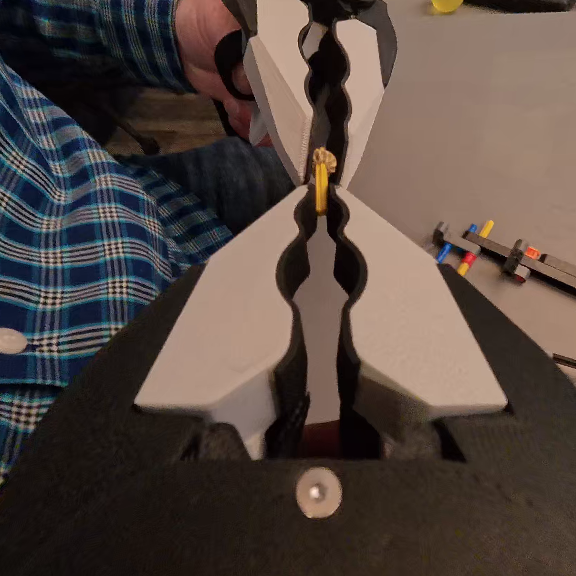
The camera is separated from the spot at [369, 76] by 0.163 metres.
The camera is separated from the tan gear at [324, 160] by 0.143 metres.
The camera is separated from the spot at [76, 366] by 0.183 metres.
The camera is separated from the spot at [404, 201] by 0.282 metres.
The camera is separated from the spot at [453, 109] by 0.318 metres.
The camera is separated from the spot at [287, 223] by 0.108 metres.
